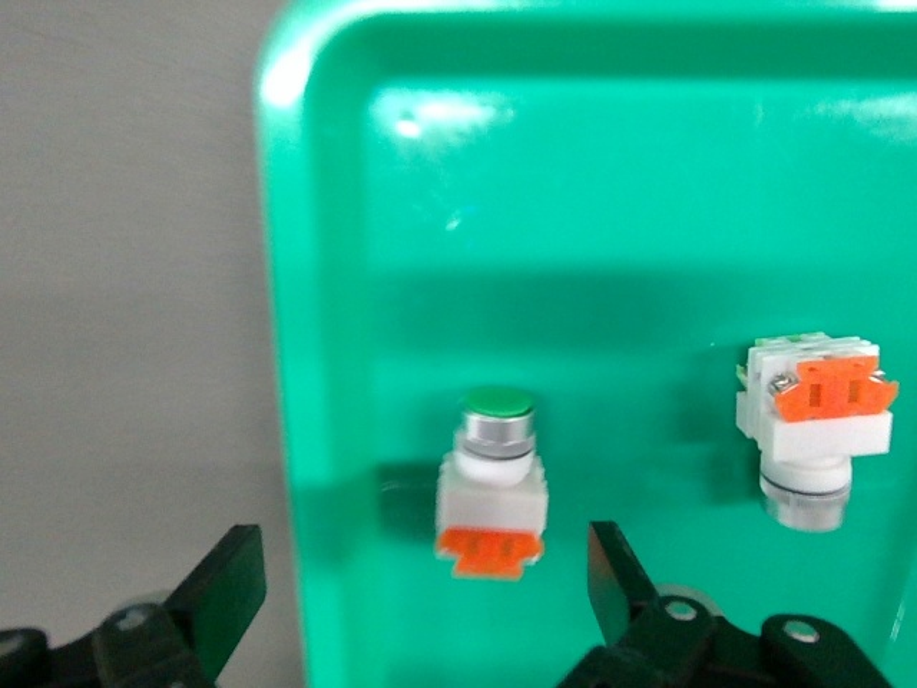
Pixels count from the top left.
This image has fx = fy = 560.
[request] What horizontal-and-vertical displacement aligns the gripper with the orange block at [838, 387]?
(a) left by 5 inches, up by 2 inches
(b) left by 5 inches, down by 2 inches
(c) right by 5 inches, up by 2 inches
(d) right by 5 inches, down by 2 inches
[reply] (c) right by 5 inches, up by 2 inches
[request] sideways and vertical correction to aim the gripper at the green tray at [568, 201]?
(a) left by 2 inches, down by 4 inches
(b) right by 2 inches, down by 4 inches
(c) right by 2 inches, up by 4 inches
(d) left by 2 inches, up by 4 inches
[reply] (c) right by 2 inches, up by 4 inches
[request] Quick one: depth of the orange block at [838, 387]?
(a) 4 inches
(b) 7 inches
[reply] (b) 7 inches
